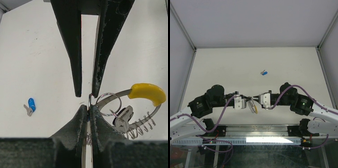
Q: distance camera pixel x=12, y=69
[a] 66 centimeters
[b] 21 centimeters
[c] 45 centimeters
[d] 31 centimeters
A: [a]
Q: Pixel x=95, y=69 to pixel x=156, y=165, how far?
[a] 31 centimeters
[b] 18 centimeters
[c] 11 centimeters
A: [c]
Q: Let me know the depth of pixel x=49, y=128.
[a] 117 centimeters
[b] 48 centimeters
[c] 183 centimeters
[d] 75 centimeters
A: [b]
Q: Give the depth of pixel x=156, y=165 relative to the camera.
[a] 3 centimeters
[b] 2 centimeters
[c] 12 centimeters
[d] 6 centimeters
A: [a]
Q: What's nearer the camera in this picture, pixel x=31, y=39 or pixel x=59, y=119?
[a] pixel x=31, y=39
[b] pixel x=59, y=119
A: [b]
